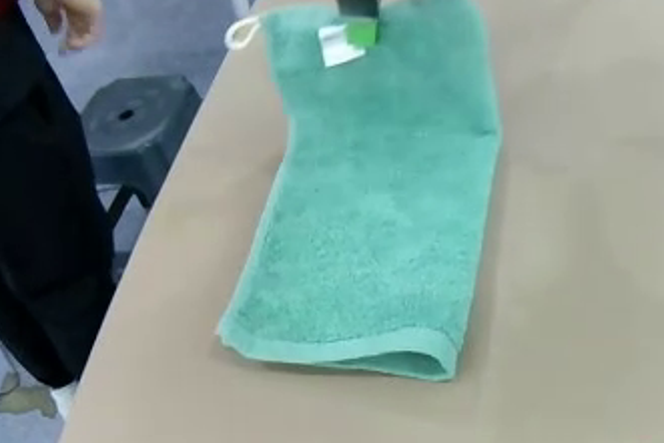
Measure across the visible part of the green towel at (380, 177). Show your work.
Actual size ≈ 17.2 cm
Opposite edges: (281, 163), (490, 194)
Size in pixels = √((490 - 281)² + (194 - 163)²) = 211 px
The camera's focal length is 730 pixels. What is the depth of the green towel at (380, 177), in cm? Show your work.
Distance from the camera = focal length · actual size / size in pixels = 730 · 17.2 / 211 = 59.5 cm
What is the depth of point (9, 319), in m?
1.114
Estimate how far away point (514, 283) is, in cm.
49.8
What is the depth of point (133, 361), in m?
0.480
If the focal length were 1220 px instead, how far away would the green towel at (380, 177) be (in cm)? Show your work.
Distance from the camera = focal length · actual size / size in pixels = 1220 · 17.2 / 211 = 99.5 cm
